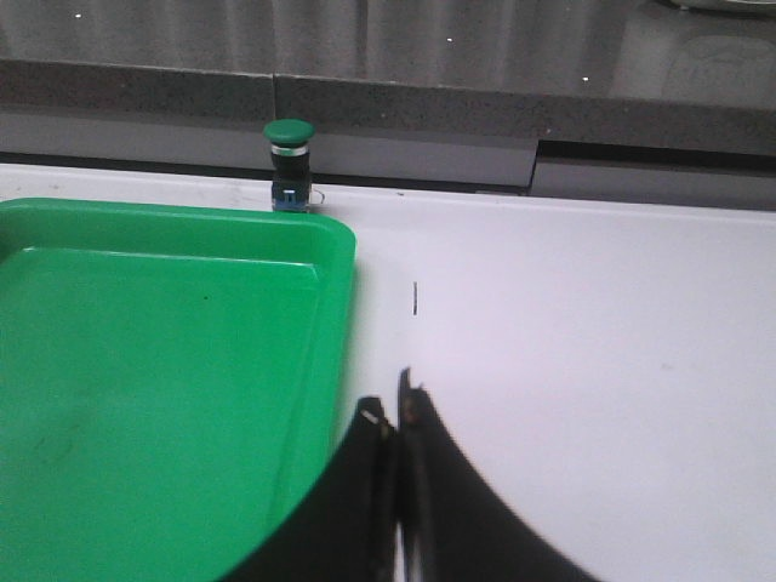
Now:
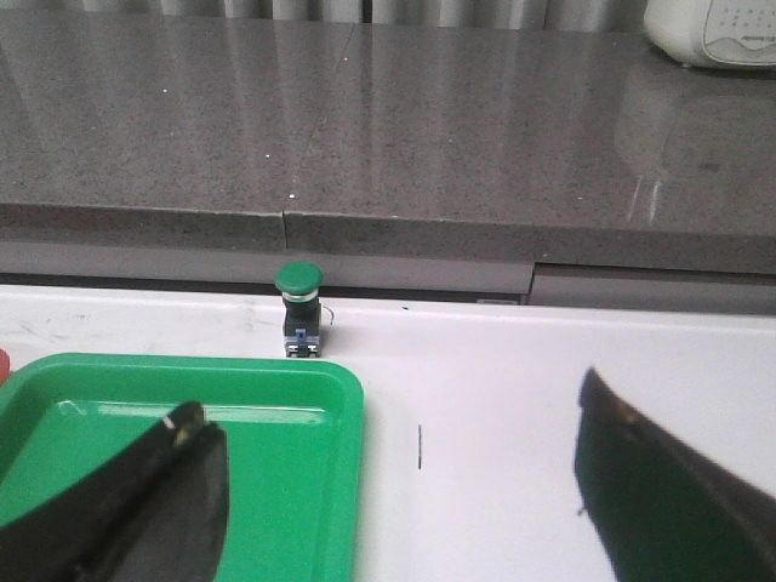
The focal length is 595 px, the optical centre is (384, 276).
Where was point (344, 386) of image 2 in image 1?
[335, 236]
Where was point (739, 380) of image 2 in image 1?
[751, 257]
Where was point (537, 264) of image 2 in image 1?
[540, 146]
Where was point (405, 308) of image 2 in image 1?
[400, 194]
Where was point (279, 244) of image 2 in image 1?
[268, 113]
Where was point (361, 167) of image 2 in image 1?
[358, 51]
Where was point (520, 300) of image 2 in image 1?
[520, 192]
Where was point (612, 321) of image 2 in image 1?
[618, 210]
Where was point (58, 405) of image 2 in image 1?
[23, 251]
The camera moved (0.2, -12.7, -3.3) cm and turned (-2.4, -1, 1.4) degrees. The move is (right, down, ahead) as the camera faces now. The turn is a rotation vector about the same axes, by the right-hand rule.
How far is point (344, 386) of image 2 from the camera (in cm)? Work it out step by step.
Same point in image 1: (335, 236)
Lens distortion: small
Corrected for the turn = (335, 236) rotated by (2.4, 1, -1.4) degrees = (344, 212)
Shift in y = 212 − 386 = -174 px
Pixels from centre = 212 − 276 = -64 px
Depth = (focal length × move down − pixels from centre × move ahead) / shift = (595 × (-12.7) − (-64) × (-3.3)) / (-174) = (-7556.5 − 211.2) / (-174) = -7767.7 / (-174) = 44.6 cm
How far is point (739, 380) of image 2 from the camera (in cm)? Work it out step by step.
Same point in image 1: (751, 257)
Lens distortion: small
Corrected for the turn = (751, 257) rotated by (2.4, 1, -1.4) degrees = (766, 222)
Shift in y = 222 − 380 = -158 px
Pixels from centre = 222 − 276 = -54 px
Depth = (focal length × move down − pixels from centre × move ahead) / shift = (595 × (-12.7) − (-54) × (-3.3)) / (-158) = (-7556.5 − 178.2) / (-158) = -7734.7 / (-158) = 49.0 cm
